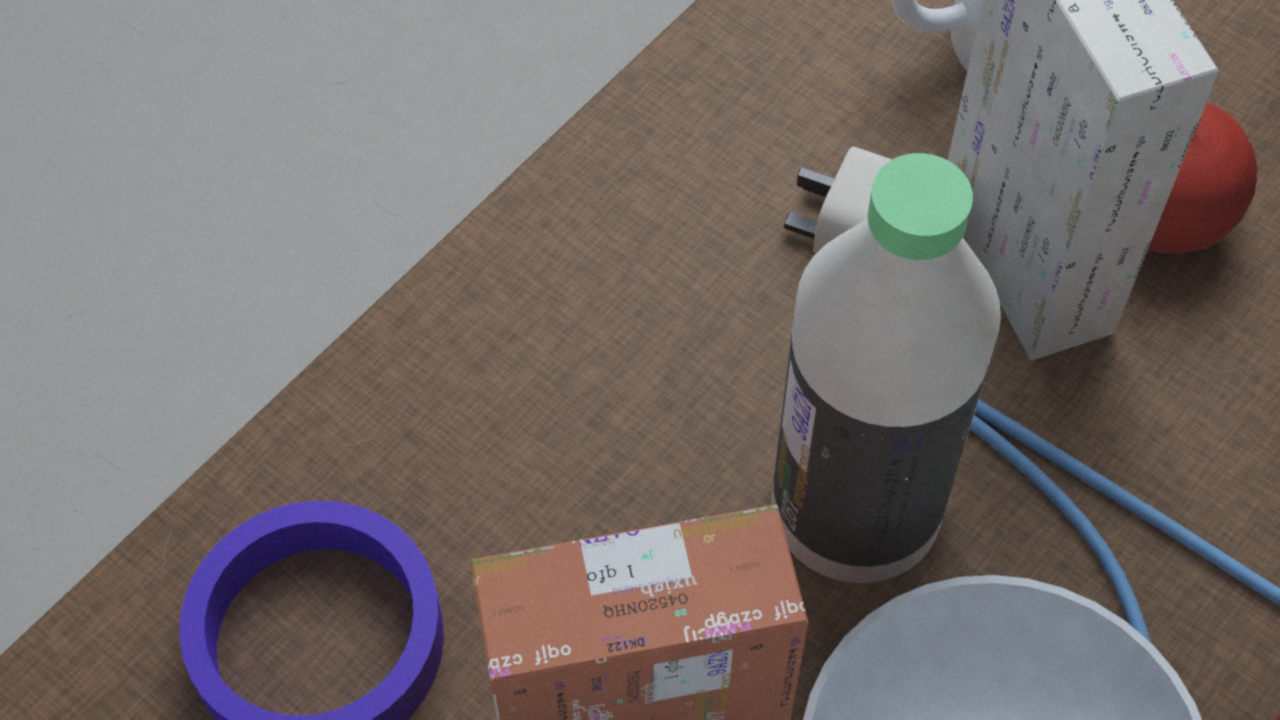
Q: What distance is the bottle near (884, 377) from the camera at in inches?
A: 24.1 inches
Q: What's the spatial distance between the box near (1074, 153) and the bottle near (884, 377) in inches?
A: 5.3 inches
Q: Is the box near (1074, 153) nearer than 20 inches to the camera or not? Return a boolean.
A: false
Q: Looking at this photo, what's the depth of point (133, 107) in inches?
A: 80.3 inches
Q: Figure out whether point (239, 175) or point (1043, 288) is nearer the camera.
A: point (1043, 288)
